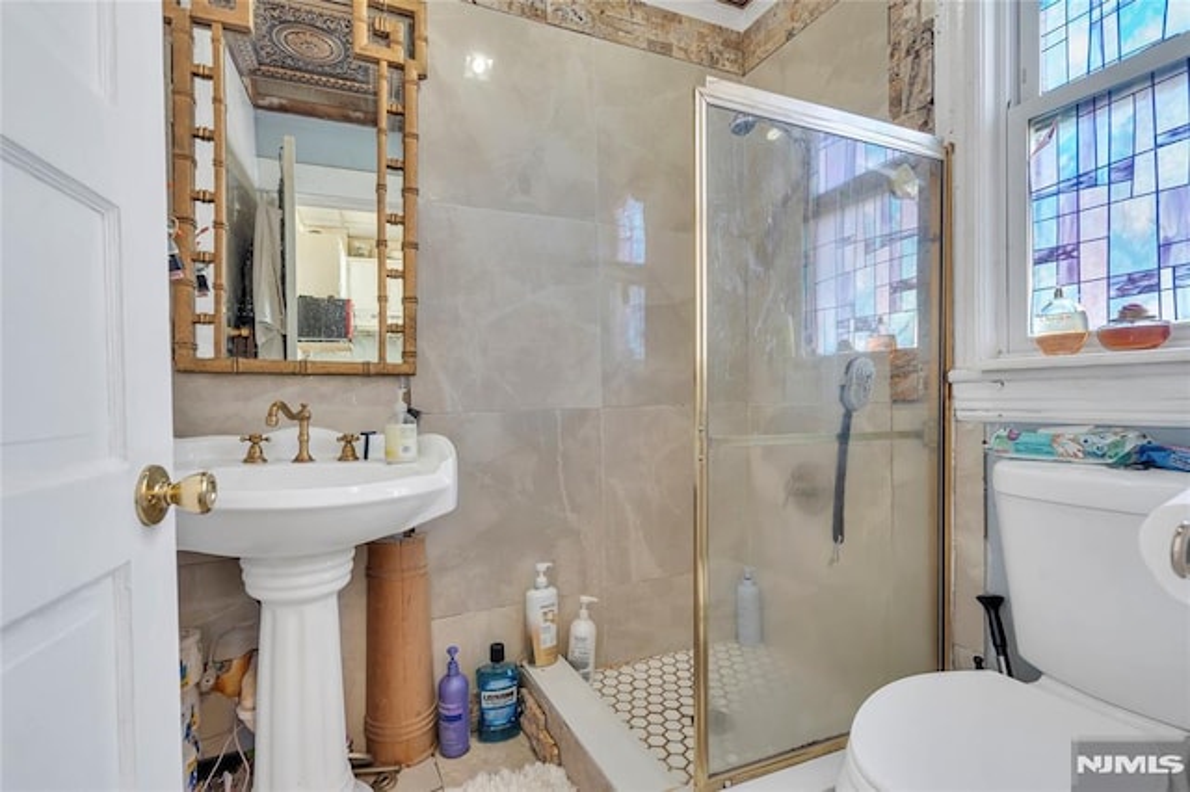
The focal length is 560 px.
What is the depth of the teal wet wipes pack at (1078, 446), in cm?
112.9
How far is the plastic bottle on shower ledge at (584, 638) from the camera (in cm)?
173.8
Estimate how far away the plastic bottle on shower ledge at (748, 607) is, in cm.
135.5
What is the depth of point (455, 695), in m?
1.532
